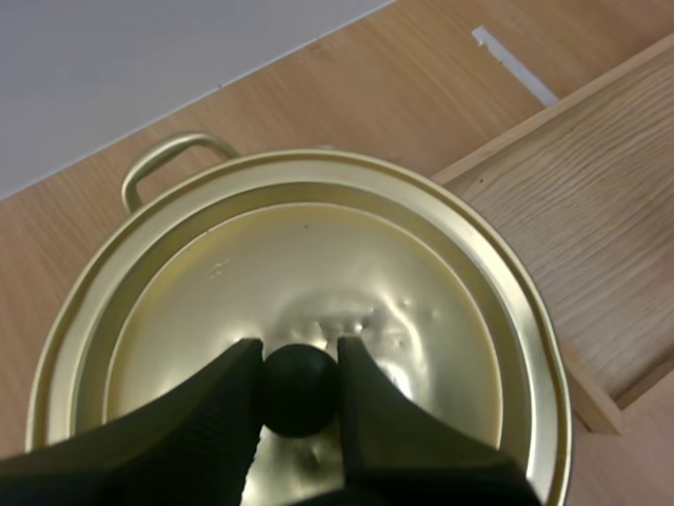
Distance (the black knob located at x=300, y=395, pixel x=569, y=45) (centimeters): 32.5
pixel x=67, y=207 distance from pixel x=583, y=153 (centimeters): 33.2
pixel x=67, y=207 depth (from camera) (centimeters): 25.9
